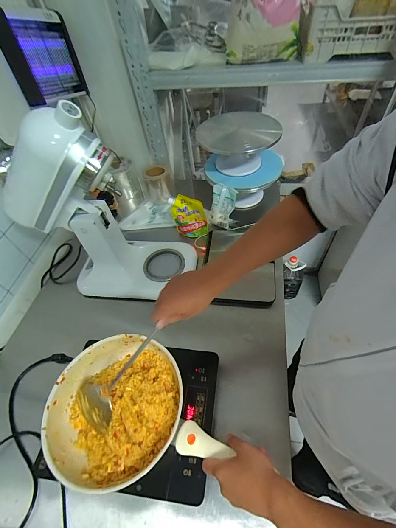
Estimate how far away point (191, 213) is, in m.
0.85
